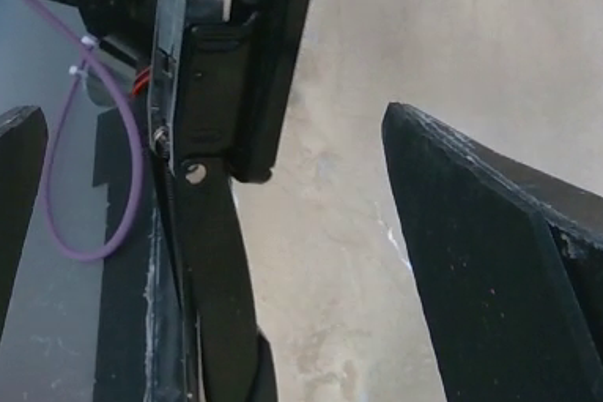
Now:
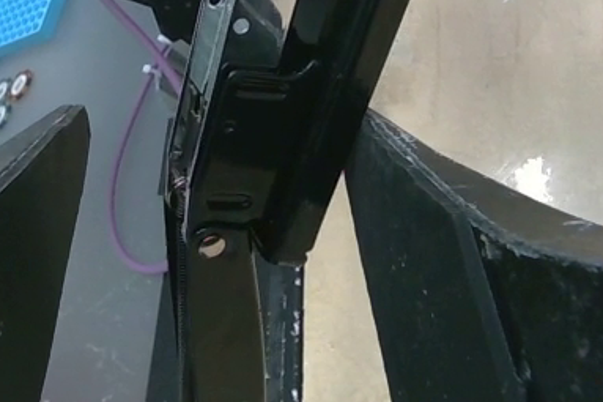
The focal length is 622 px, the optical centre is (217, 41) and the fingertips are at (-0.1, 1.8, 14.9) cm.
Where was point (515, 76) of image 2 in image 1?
[405, 47]
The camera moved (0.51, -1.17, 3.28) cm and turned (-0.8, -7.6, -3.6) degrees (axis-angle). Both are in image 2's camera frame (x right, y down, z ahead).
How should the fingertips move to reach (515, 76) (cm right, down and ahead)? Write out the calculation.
Match in image 1: (405, 47)
Lens distortion: small
Corrected for the turn = (405, 47) rotated by (0.8, 7.6, 3.6) degrees = (499, 53)
Shift in y = 53 - 76 = -23 px
Pixels from centre = 53 - 41 = 12 px
Depth = (focal length · move down - pixels from centre · move ahead) / shift = (622 · (-1.17) - 12 · 3.28) / (-23) = (-727.74 - 39.36) / (-23) = -767.1 / (-23) = 33.4 cm
Right of the camera = (x - centre x) · depth / focal length = (515 - 217) · 33.4 / 622 = 16.0 cm
Down from the camera = (y - centre y) · depth / focal length = (76 - 41) · 33.4 / 622 = 1.9 cm
Offset = (right, down, depth) - fingertips = (16.0, 1.9, 33.4) - (-0.1, 1.8, 14.9) = (16.1, 0.1, 18.5) cm
Between the fingers? no
